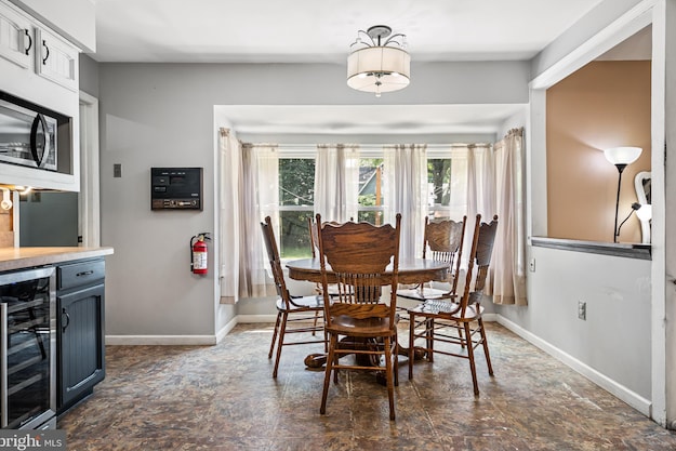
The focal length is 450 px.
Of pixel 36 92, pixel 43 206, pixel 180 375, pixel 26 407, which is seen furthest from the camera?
pixel 43 206

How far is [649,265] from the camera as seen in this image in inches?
98.2

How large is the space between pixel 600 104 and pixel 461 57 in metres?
1.25

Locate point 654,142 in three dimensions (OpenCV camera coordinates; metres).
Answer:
(1.70, -0.45, 2.44)

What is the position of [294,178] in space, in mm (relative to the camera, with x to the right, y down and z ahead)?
(-481, -517, 5048)

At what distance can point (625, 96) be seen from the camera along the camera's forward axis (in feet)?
12.8

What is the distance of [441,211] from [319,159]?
1460 mm

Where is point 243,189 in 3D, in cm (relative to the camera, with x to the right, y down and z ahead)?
(-99, -38, 479)

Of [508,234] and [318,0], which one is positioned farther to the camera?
[508,234]

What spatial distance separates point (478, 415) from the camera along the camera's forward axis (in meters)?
2.48

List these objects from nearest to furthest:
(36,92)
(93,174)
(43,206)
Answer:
(36,92) → (93,174) → (43,206)

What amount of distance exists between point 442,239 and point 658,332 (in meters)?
1.77

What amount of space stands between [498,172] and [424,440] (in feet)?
10.2

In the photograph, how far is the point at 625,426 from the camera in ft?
7.75

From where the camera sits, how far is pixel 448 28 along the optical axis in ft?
11.0

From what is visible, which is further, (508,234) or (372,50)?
(508,234)

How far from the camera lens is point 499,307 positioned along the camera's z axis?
4.80 metres

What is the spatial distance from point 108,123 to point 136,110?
0.88ft

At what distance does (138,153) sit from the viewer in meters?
3.96

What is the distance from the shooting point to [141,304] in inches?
157

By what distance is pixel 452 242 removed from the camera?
3875mm

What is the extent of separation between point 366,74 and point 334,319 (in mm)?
1551

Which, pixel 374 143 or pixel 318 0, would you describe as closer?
pixel 318 0
